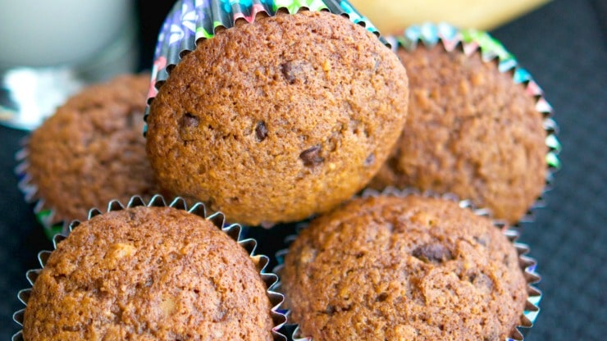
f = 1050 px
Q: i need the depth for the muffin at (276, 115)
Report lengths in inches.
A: About 10.4 in
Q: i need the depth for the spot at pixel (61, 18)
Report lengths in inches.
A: About 13.8 in
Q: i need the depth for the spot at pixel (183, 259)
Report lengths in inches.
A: About 10.4 in
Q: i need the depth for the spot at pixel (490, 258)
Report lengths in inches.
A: About 11.2 in
